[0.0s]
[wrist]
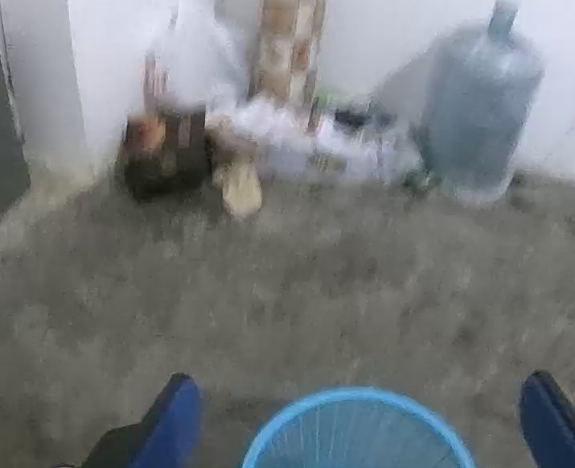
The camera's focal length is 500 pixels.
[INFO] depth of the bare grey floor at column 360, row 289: 37.7 in
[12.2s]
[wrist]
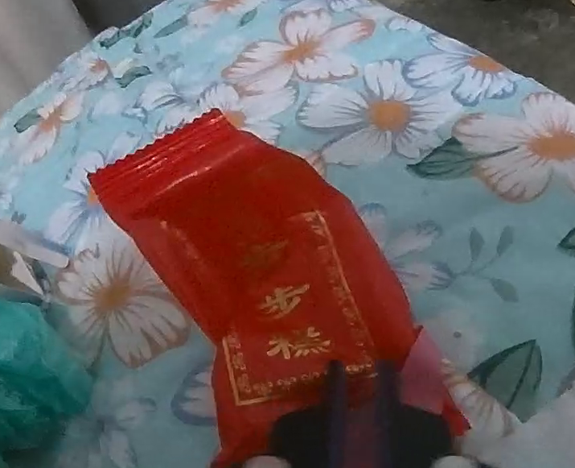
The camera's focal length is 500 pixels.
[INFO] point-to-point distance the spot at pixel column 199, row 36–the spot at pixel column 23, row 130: 5.4 in
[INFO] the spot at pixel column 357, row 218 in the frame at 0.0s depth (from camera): 44.1 in
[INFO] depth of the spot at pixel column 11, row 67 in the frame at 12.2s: 34.5 in
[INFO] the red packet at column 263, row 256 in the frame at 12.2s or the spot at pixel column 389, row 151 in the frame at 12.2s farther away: the spot at pixel column 389, row 151 in the frame at 12.2s
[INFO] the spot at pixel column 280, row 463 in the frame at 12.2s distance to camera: 3.1 in
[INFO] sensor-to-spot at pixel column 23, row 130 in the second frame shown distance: 12.1 in
